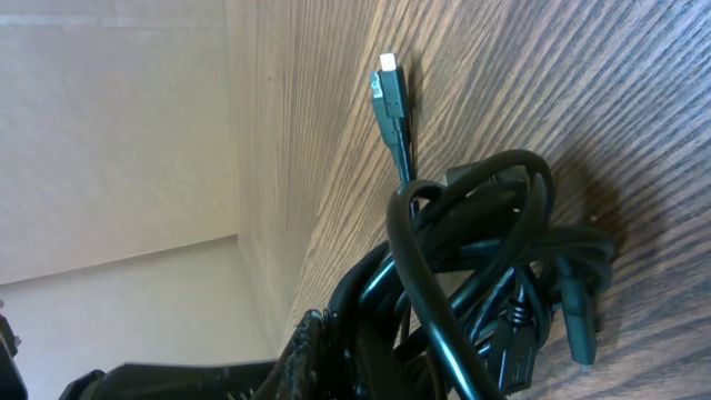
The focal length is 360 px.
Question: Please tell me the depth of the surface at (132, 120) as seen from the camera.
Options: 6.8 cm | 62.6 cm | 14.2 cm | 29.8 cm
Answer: 62.6 cm

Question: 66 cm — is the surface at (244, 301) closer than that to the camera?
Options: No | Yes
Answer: No

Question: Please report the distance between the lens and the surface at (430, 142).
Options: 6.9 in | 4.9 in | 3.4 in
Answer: 6.9 in

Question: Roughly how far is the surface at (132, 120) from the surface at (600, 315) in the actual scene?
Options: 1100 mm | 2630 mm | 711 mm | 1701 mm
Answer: 711 mm

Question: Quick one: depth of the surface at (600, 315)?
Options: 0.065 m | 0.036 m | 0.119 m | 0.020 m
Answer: 0.119 m

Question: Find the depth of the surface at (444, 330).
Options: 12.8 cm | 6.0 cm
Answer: 6.0 cm

